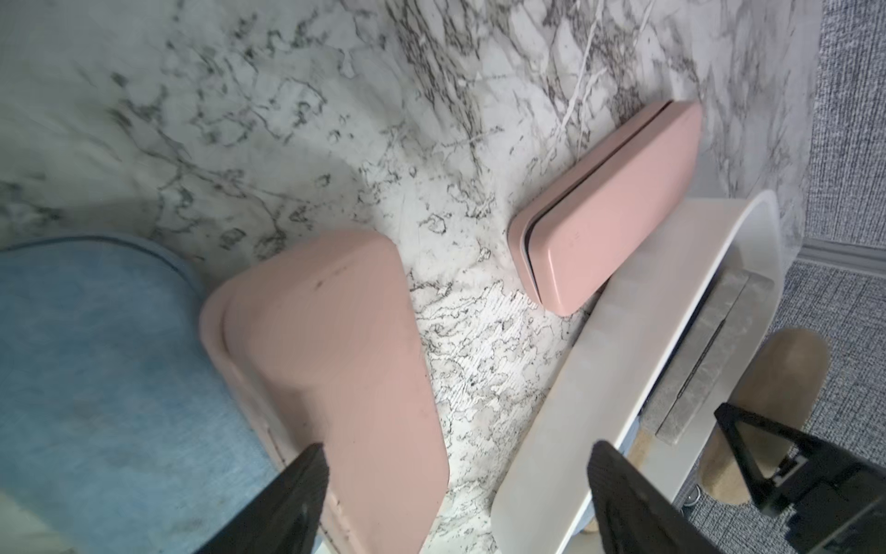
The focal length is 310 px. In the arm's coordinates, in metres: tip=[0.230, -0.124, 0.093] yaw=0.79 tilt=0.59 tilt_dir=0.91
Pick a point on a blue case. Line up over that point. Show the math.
Blue case: at (96, 384)
Spot straight below the gripper: (394, 377)
Error right in the picture ≈ -0.081 m
Error up in the picture ≈ 0.027 m (as if seen from straight overhead; perspective puts the point's pixel below the landing spot)
Picture right, in the arm's axes = (cos(yaw), sin(yaw)) = (cos(0.79), sin(0.79)) = (0.704, 0.710)
Picture up, in the arm's axes = (-sin(yaw), cos(yaw)) = (-0.710, 0.704)
Move = error right × picture right + error up × picture up = -0.081 × (0.704, 0.710) + 0.027 × (-0.710, 0.704) = (-0.076, -0.039) m
Target = tip + move = (0.230, -0.124) + (-0.076, -0.039) = (0.154, -0.163) m
Length of the move = √((-0.076)² + (-0.039)²) = 0.085 m
Lined up to begin with (within 0.02 m)? 0.085 ≥ 0.02, so no
